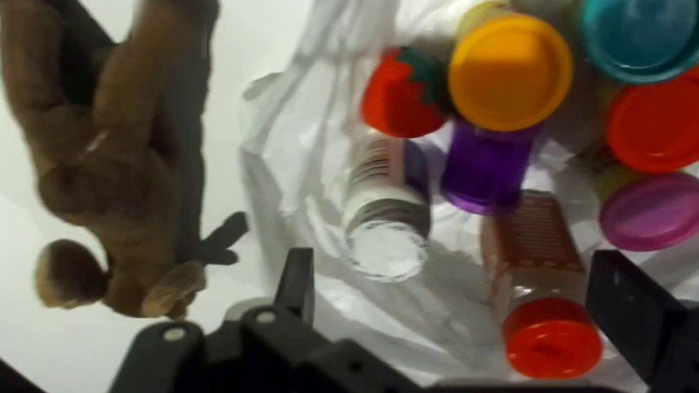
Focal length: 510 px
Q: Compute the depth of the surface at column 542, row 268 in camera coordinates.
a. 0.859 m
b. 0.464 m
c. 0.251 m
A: c. 0.251 m
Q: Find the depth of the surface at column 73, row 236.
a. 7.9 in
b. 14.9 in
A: b. 14.9 in
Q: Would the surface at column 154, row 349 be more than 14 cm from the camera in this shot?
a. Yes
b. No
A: b. No
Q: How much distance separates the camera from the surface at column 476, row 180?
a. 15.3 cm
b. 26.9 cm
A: b. 26.9 cm
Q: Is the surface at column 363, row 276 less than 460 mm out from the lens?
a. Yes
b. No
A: a. Yes
